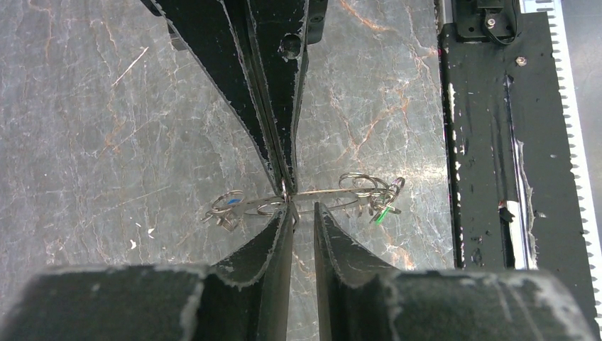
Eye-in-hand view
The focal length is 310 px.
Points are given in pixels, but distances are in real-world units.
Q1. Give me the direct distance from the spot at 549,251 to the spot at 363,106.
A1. Roughly 9.2 in

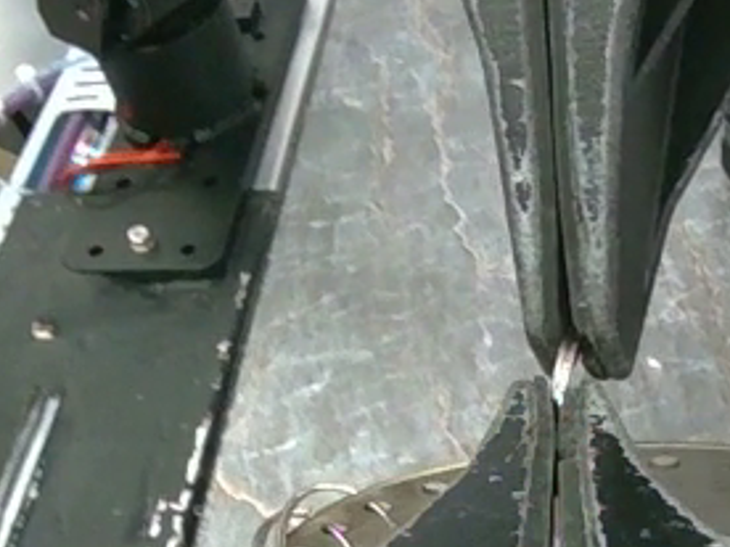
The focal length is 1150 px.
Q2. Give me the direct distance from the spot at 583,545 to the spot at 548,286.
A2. Roughly 2.4 in

